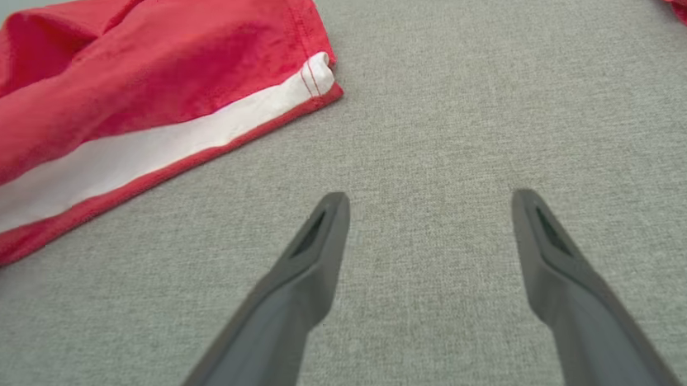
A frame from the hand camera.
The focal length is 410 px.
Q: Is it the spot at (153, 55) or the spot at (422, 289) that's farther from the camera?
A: the spot at (153, 55)
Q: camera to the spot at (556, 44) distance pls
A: 23 cm
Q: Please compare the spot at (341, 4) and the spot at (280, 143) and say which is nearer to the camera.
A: the spot at (280, 143)
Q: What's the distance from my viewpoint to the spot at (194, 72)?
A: 25 cm
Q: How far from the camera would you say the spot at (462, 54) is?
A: 24 cm
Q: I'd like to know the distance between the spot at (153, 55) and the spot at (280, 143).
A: 9 cm
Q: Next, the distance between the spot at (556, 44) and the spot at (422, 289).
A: 18 cm
